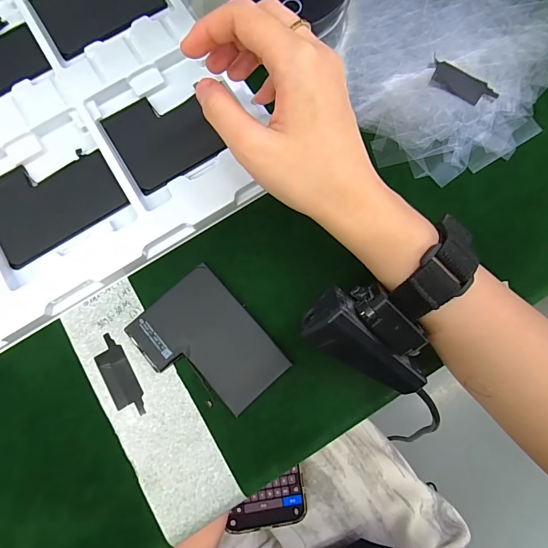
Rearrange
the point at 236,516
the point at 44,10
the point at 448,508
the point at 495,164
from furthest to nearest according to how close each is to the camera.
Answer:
the point at 448,508, the point at 236,516, the point at 44,10, the point at 495,164

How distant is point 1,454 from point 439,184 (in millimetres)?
341

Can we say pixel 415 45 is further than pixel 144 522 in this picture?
Yes

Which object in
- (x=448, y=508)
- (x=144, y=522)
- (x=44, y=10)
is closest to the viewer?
(x=144, y=522)

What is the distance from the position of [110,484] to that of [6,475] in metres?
0.069

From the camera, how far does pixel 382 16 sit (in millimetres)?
286

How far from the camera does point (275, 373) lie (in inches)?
9.04

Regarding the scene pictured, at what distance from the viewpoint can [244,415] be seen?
0.756 ft

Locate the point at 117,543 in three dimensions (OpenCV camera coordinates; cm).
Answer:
(-9.4, 16.3, 22.0)

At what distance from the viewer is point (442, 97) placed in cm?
26.9

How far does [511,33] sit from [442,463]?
0.899 metres

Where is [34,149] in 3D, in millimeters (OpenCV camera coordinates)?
(-177, -92, 270)

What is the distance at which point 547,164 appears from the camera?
10.08 inches

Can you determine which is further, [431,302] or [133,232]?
[133,232]

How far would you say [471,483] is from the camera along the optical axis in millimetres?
828

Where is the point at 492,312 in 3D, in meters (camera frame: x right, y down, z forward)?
(0.113, 0.020, 0.189)

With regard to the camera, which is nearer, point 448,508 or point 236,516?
point 236,516

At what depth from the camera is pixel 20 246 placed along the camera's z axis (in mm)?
258

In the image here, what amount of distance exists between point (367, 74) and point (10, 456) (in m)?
0.360

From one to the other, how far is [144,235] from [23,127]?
0.418 ft

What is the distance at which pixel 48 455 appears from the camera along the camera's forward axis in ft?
0.761

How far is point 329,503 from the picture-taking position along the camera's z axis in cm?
35.9

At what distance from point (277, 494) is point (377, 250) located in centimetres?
27.9
